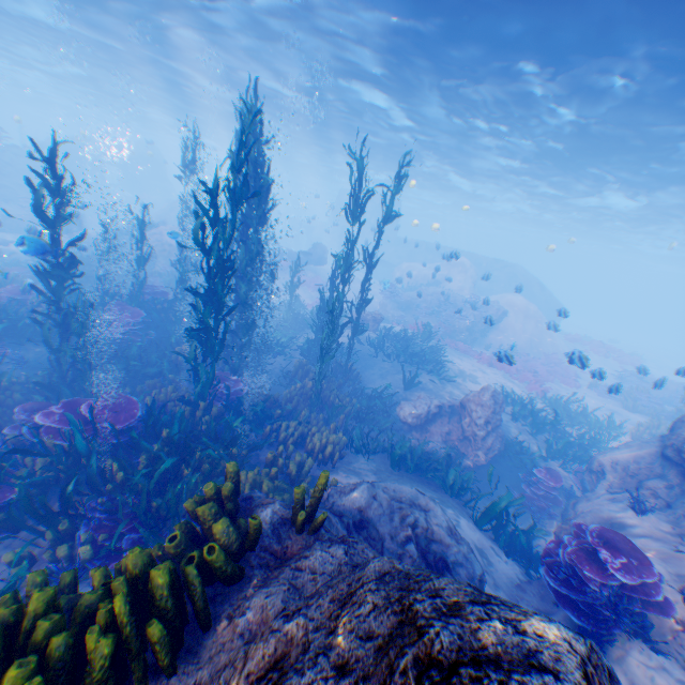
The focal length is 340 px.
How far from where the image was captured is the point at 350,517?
18.0 feet

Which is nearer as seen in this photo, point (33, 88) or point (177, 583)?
point (177, 583)

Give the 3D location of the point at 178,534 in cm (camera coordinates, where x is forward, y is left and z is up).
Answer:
(344, 165, -193)

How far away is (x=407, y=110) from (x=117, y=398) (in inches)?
800

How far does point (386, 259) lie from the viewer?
40.9 metres

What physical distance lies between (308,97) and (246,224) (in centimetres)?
1597

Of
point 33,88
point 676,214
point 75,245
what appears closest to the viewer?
point 75,245

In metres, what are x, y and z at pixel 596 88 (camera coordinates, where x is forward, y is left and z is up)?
(12.67, -9.40, 9.40)

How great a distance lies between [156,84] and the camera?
84.2 feet

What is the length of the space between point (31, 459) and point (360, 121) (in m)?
24.7

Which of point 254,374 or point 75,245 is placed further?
point 254,374

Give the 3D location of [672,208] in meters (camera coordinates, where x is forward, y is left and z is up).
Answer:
(25.41, -24.49, 9.96)

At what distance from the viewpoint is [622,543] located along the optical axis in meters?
5.34

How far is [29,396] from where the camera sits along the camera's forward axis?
8.93m

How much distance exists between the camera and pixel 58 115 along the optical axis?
5697cm

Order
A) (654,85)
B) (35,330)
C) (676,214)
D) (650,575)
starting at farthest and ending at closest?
(676,214) > (654,85) > (35,330) > (650,575)

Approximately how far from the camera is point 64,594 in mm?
2926

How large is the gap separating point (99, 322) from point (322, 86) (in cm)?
1659

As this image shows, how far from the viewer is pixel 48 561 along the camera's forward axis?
5316 mm

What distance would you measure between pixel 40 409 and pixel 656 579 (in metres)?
11.8

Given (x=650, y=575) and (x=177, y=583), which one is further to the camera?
(x=650, y=575)

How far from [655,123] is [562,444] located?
1382 cm

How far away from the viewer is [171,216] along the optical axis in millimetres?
32688
